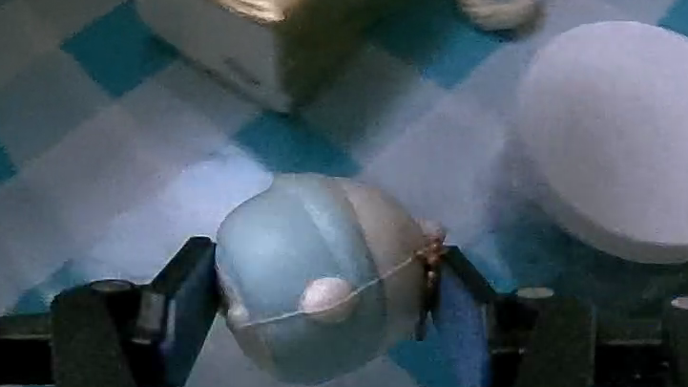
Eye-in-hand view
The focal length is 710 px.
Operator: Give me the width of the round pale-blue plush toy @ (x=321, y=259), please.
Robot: 42 millimeters.
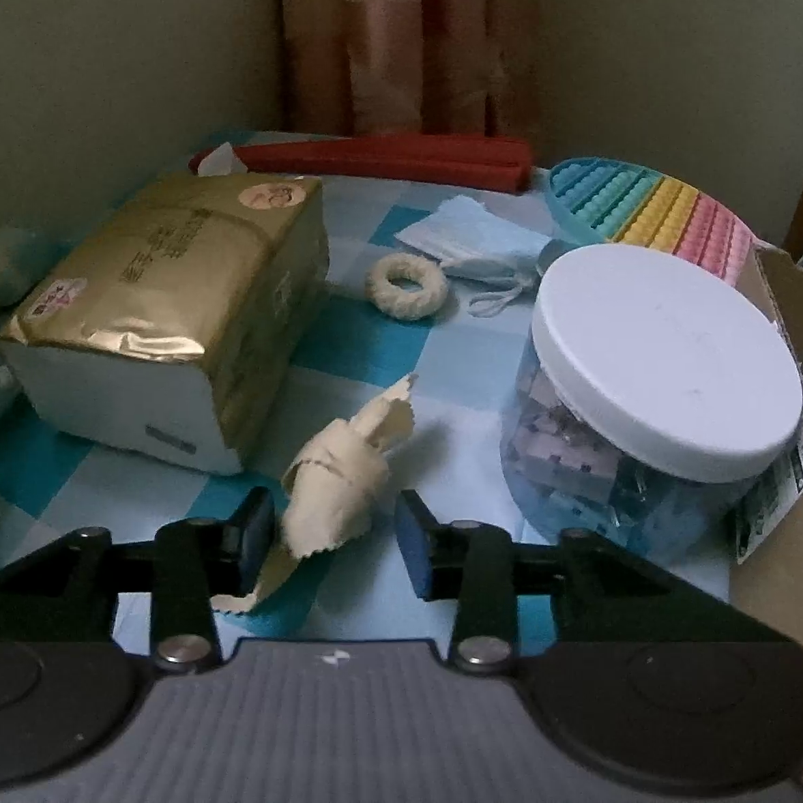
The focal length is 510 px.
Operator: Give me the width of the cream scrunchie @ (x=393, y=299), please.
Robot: 40 millimeters.
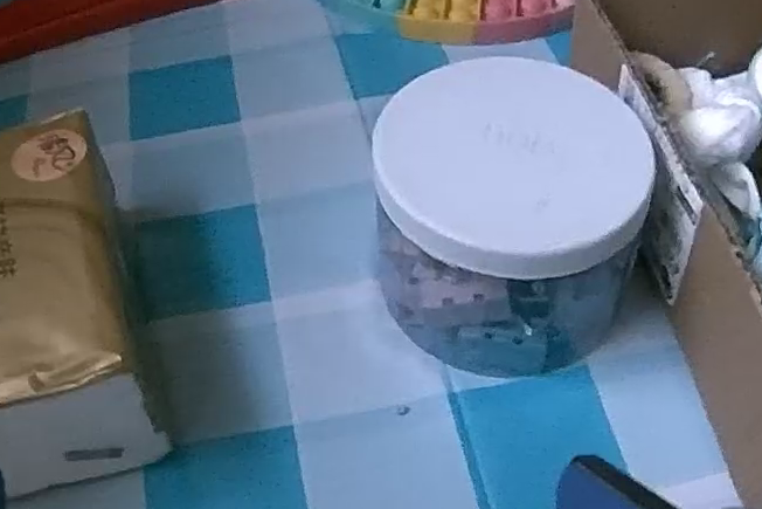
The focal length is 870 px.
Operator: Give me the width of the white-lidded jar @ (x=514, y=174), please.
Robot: 86 millimeters.
